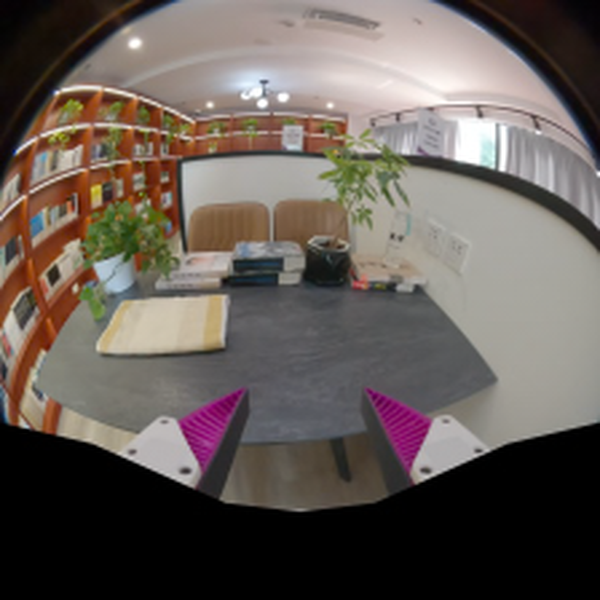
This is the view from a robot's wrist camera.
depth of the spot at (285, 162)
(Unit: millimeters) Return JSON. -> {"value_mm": 1465}
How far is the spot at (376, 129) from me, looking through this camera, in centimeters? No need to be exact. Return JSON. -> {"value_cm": 371}
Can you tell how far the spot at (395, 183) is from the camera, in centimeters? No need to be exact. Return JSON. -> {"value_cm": 50}
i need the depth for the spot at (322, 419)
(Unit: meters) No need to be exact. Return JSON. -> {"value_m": 0.34}
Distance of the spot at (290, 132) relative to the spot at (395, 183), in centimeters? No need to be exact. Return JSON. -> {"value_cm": 133}
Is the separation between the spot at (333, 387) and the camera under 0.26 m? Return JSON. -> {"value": false}
